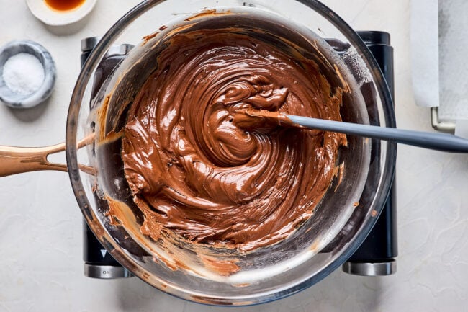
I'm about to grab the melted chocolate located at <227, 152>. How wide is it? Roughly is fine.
16 centimetres

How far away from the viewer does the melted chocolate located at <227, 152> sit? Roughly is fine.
57 centimetres

